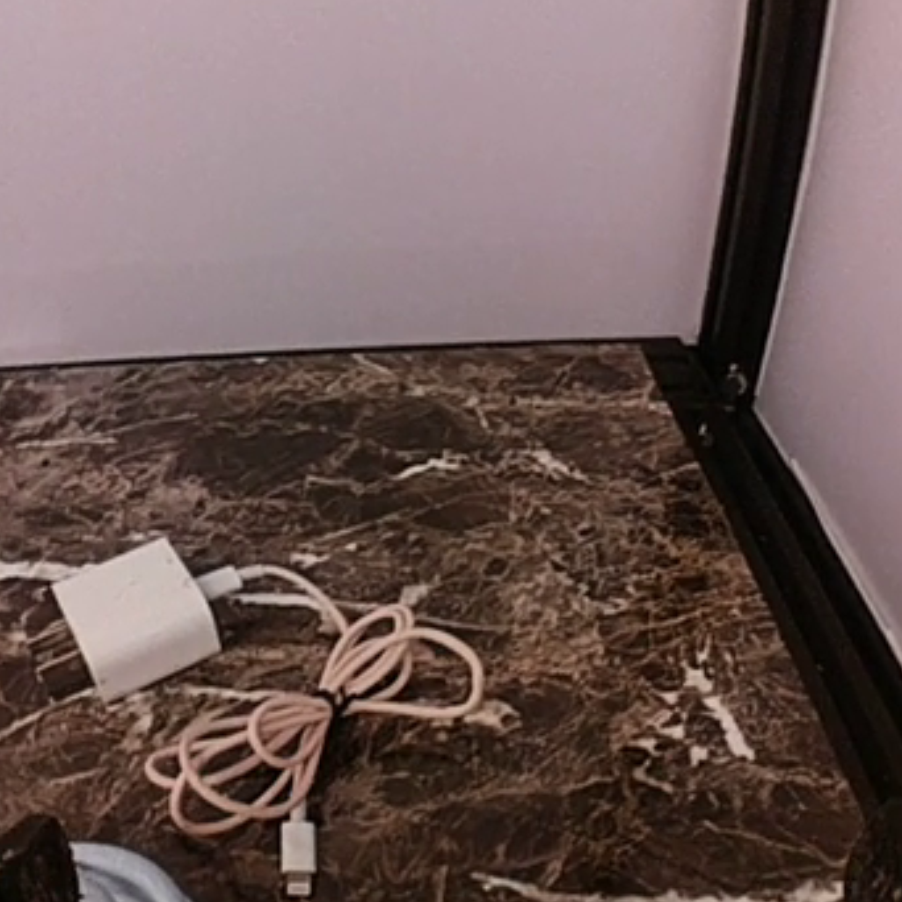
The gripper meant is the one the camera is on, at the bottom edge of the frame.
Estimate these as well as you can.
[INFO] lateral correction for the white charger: left
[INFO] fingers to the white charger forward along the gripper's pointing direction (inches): 6
